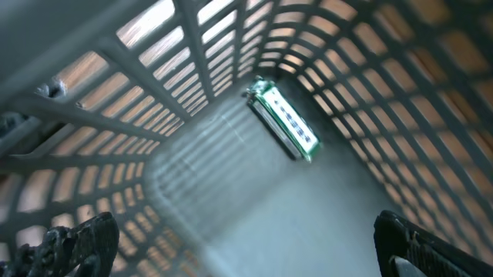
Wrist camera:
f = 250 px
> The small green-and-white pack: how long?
11.0 centimeters
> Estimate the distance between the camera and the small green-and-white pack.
28.6 centimeters
